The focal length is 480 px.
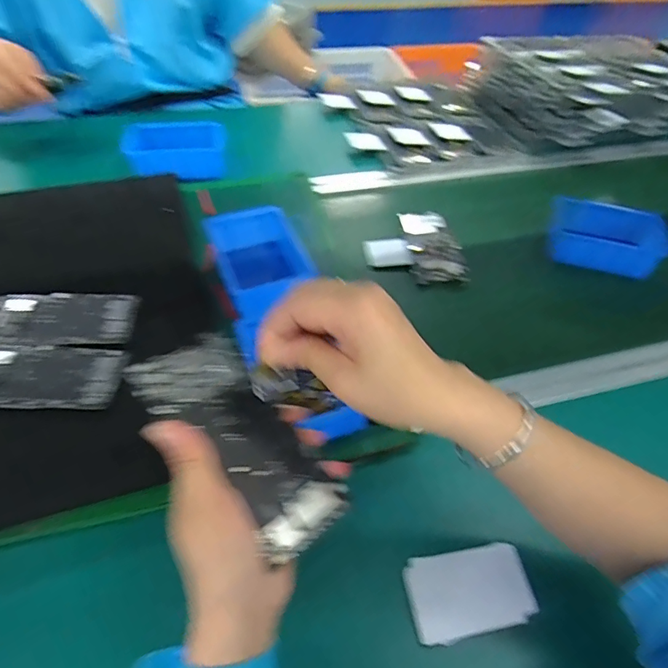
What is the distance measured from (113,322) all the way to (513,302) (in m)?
0.501

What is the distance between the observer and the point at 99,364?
503mm

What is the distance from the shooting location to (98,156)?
0.884m

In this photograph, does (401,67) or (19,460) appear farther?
(401,67)

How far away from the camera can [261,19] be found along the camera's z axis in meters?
1.088

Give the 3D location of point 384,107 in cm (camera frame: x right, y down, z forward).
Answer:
(10.6, -47.2, 98.8)

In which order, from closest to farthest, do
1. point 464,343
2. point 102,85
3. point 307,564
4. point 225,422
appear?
1. point 225,422
2. point 307,564
3. point 464,343
4. point 102,85

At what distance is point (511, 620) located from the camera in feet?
1.242

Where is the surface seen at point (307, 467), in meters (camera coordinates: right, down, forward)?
(-0.018, 0.090, 0.324)

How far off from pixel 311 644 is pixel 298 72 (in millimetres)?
1164

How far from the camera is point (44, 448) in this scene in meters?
0.489

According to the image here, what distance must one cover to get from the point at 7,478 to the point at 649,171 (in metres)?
0.993

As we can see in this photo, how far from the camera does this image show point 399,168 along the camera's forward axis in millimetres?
833

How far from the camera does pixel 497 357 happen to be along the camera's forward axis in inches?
26.02

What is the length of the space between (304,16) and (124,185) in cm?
174.2

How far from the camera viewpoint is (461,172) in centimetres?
81.7

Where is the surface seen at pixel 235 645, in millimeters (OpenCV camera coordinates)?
(-53, 169, 263)

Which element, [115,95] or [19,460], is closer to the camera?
[19,460]

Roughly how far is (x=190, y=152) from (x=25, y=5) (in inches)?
16.20

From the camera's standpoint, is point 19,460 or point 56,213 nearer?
point 19,460

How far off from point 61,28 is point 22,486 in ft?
2.673

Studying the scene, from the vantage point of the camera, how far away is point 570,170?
0.876 m

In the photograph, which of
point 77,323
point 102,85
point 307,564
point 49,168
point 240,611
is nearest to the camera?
point 240,611
